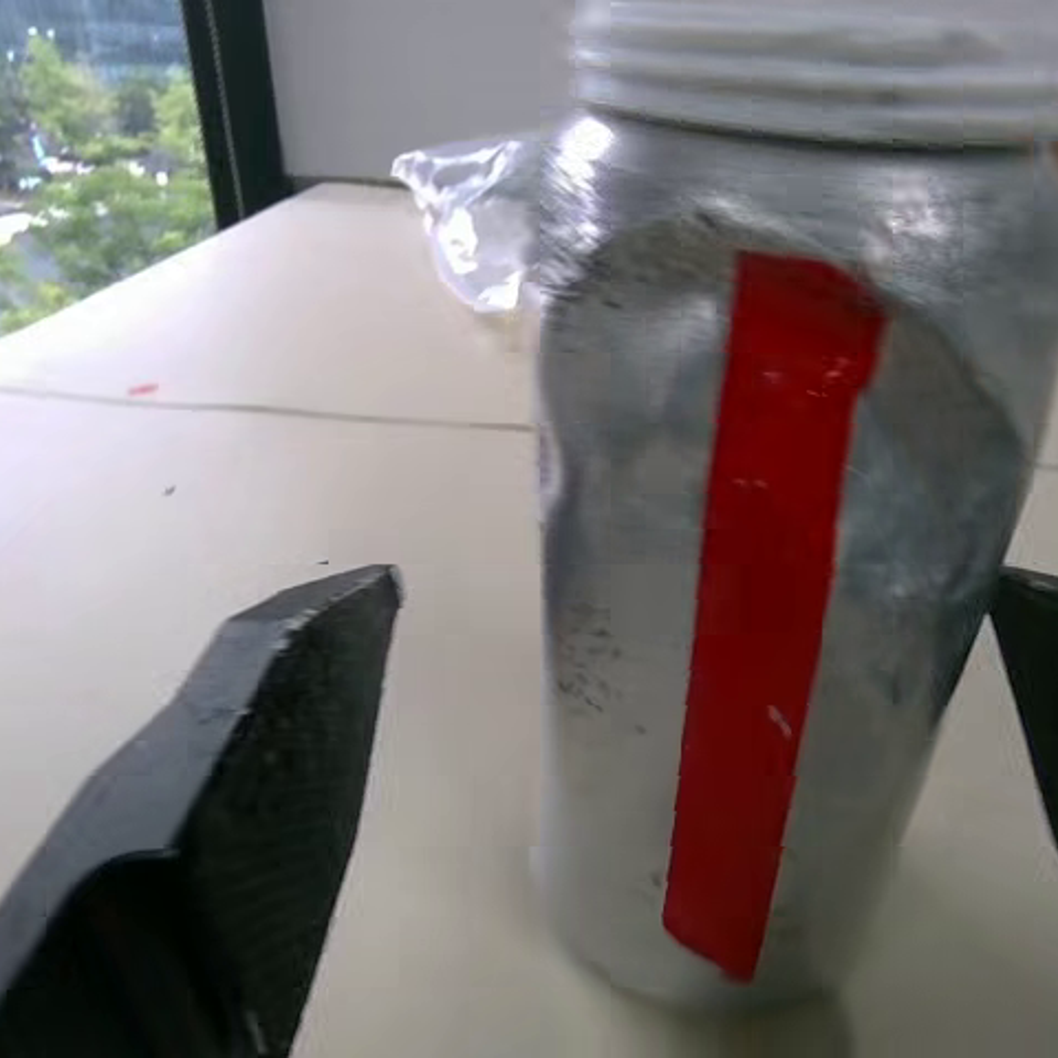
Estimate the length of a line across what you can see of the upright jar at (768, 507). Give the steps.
True span ≈ 4.3 cm
Opposite edges: (544, 493), (1014, 524)
Apparent span = √((1014 - 544)² + (524 - 493)²) = 471 px
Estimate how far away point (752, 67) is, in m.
0.066
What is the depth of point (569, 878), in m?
0.102
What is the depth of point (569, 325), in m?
0.072
